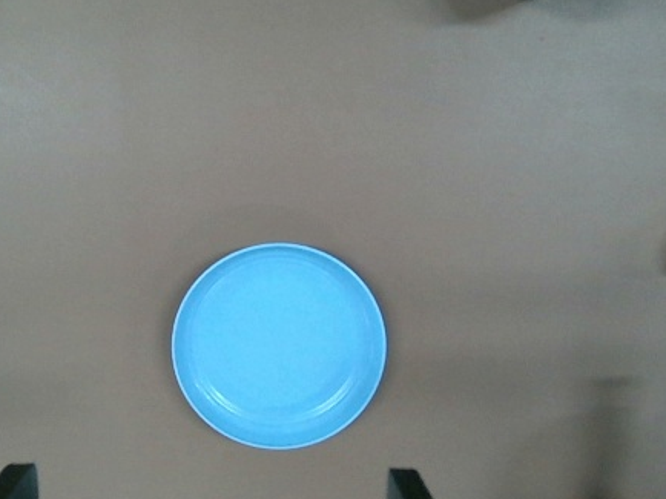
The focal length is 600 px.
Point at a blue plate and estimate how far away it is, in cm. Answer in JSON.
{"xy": [278, 340], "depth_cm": 56.6}
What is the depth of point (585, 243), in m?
0.550
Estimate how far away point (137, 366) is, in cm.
57.8
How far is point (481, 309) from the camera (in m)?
0.563
